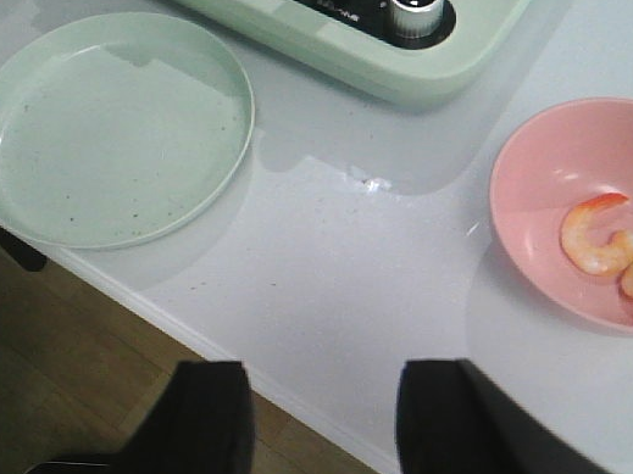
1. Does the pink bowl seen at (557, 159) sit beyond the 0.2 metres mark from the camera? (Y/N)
Y
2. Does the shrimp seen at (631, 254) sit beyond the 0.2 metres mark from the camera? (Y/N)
Y
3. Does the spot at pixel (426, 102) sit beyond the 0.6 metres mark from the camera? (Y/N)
N
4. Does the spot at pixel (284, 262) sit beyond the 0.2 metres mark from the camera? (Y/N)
Y
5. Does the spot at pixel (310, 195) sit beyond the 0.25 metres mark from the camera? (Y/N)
Y
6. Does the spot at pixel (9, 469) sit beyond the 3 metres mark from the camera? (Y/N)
N
